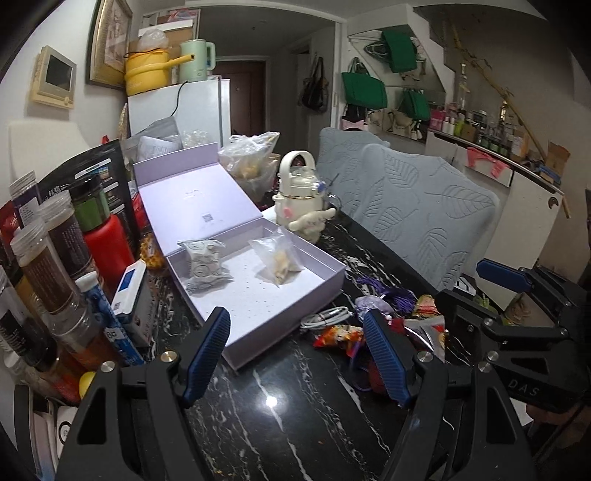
(1) Could you check if the surface at x=451, y=159 is closer to the camera than 30 inches?
Solution: No.
(2) Find the depth of the surface at x=469, y=140.
Solution: Around 44 inches.
(3) does the surface at x=482, y=182 sit closer to the lens than the surface at x=328, y=347 does
Solution: No.
